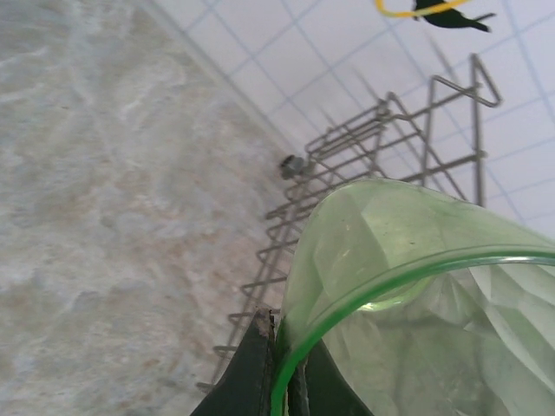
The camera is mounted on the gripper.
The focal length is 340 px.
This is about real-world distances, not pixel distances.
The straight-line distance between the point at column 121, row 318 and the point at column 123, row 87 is 21.8 cm.
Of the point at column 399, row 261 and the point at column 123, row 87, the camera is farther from the point at column 123, row 87.
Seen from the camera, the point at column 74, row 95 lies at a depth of 29.7 cm.
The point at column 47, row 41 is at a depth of 29.5 cm.
